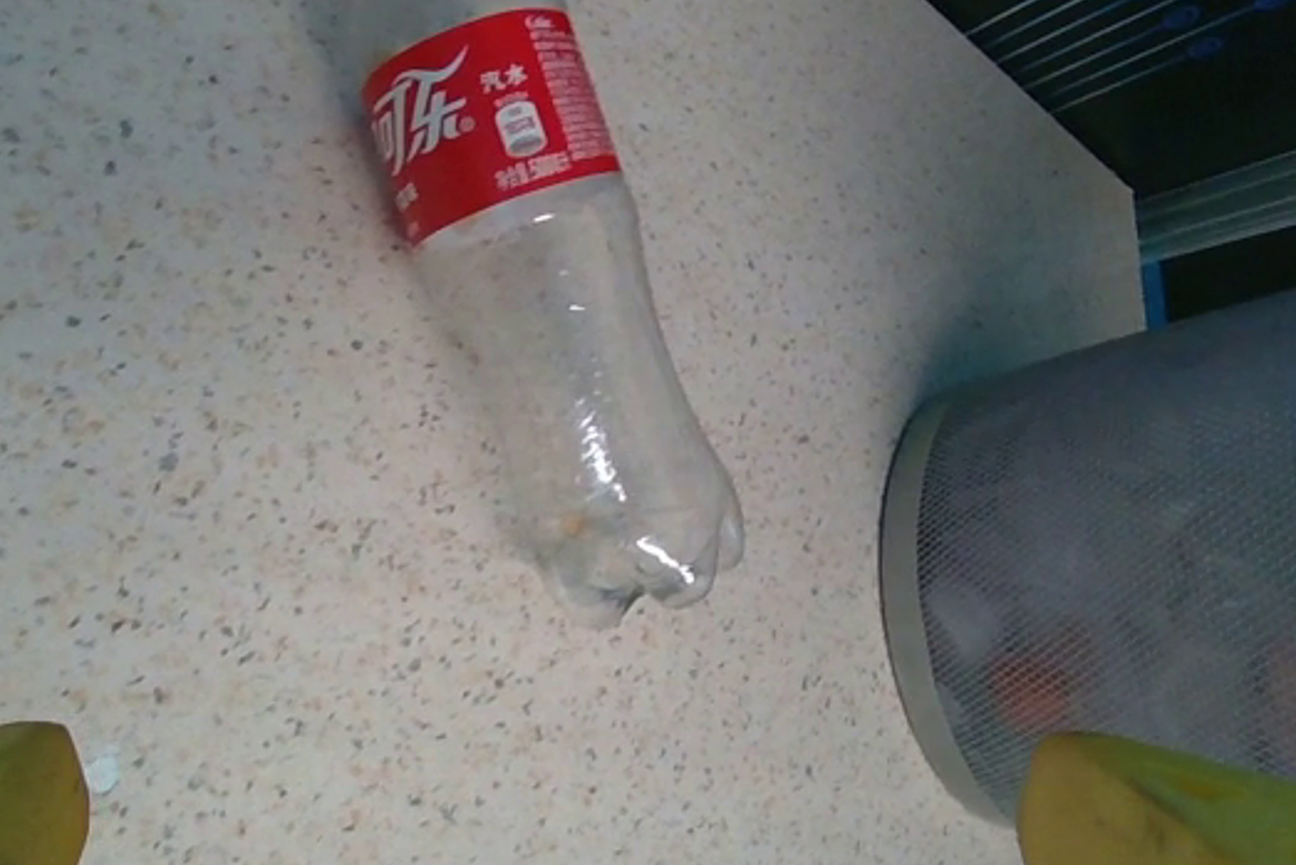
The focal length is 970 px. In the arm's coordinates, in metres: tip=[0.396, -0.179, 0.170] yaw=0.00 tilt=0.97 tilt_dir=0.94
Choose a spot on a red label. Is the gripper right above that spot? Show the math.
Red label: at (481, 112)
Going straight down, the gripper lands at: (78, 721)
Error right in the picture ~ 0.062 m
Error up in the picture ~ 0.147 m
Picture right, in the arm's axes = (cos(yaw), sin(yaw)) = (cos(0.00), sin(0.00)) = (1.000, 0.000)
Picture up, in the arm's axes = (-sin(yaw), cos(yaw)) = (0.000, 1.000)
Move = error right * picture right + error up * picture up = 0.062 * (1.000, 0.000) + 0.147 * (0.000, 1.000) = (0.062, 0.147) m
New position = tip + move = (0.396, -0.179) + (0.062, 0.147) = (0.458, -0.032) m
Distance to move = sqrt(0.062**2 + 0.147**2) = 0.160 m
Lined up (within 0.02 m)? 0.160 >= 0.02, so no
